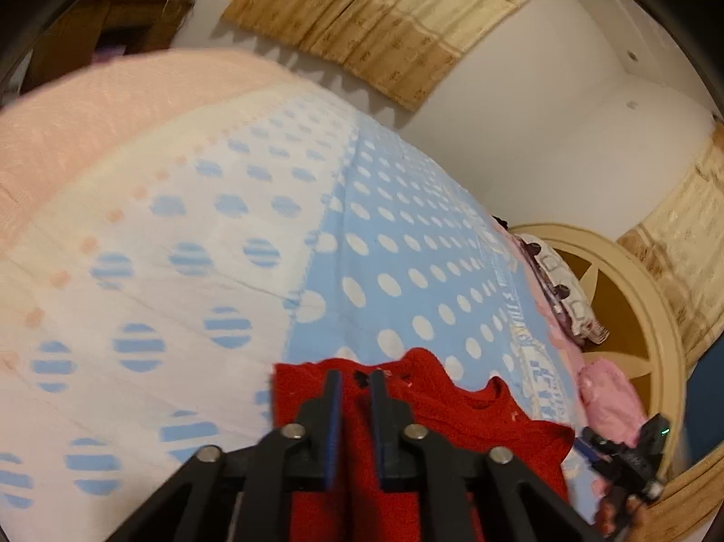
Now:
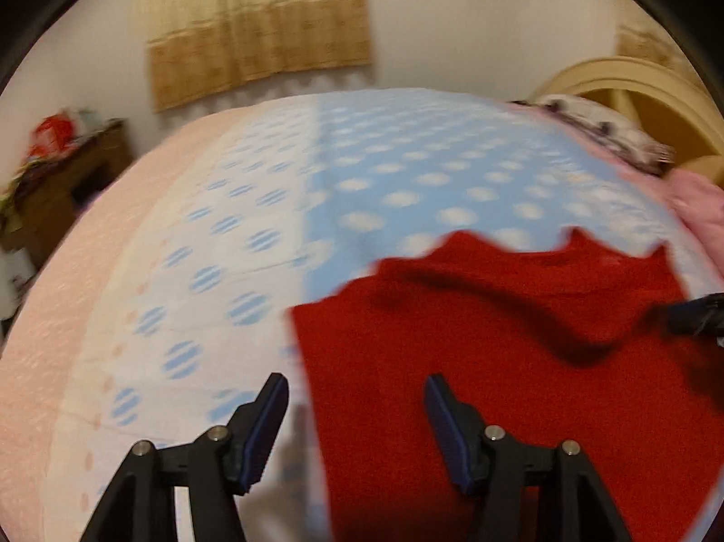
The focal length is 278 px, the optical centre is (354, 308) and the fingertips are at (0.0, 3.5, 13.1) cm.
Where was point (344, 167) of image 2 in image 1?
[355, 218]
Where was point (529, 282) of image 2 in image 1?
[456, 416]
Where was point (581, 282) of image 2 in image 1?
[489, 429]
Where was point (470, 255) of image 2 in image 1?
[427, 376]
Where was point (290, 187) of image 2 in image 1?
[304, 207]
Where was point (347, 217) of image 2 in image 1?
[345, 281]
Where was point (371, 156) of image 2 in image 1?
[380, 220]
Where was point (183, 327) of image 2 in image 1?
[150, 306]
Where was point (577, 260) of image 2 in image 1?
[490, 408]
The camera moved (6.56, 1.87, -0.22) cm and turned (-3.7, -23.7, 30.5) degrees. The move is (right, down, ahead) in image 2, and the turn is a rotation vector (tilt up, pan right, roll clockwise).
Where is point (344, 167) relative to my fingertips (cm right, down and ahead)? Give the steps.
In image 1: (355, 218)
Lens distortion: small
Without the rotation = (355, 218) rotated by (3.7, 23.7, -30.5) degrees = (415, 174)
Disparity in x = 415 - 344 = 71 px
Pixels from centre = 415 - 354 = 61 px
Depth = (focal length × move right - pixels from centre × move ahead) / disparity = (278 × 6.56 - 61 × (-0.22)) / 71 = (1823.68 - (-13.42)) / 71 = 1837.1 / 71 = 25.9 cm
Right of the camera ≈ -1.1 cm
Down from the camera ≈ -14.5 cm
Offset = (right, down, depth) - fingertips = (-1.1, -14.5, 25.9) - (0.0, 3.5, 13.1) = (-1.1, -18.0, 12.8) cm
If I closed now, would that point be between the fingertips? no
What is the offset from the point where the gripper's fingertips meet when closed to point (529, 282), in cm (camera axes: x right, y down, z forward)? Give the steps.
In image 1: (456, 416)
Lens distortion: significant, but it mostly cancels in the depth
Without the rotation = (456, 416) rotated by (3.7, 23.7, -30.5) degrees = (668, 305)
Disparity in x = 668 - 529 = 139 px
Pixels from centre = 668 - 354 = 314 px
Depth = (focal length × move right - pixels from centre × move ahead) / disparity = (278 × 6.56 - 314 × (-0.22)) / 139 = (1823.68 - (-69.08)) / 139 = 1892.76 / 139 = 13.6 cm
Right of the camera ≈ 10.0 cm
Down from the camera ≈ -1.5 cm
Offset = (right, down, depth) - fingertips = (10.0, -1.5, 13.6) - (0.0, 3.5, 13.1) = (10.0, -5.0, 0.5) cm
If I closed now, would that point be between the fingertips? no
